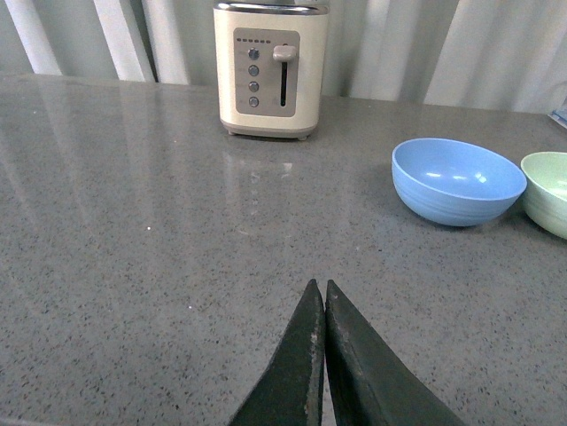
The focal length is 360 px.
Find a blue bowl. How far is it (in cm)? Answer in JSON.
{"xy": [457, 184], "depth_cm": 41.3}
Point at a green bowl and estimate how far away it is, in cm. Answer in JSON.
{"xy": [544, 169], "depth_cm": 40.0}
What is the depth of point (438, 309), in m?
0.278
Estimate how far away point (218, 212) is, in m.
0.379
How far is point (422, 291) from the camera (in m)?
0.294
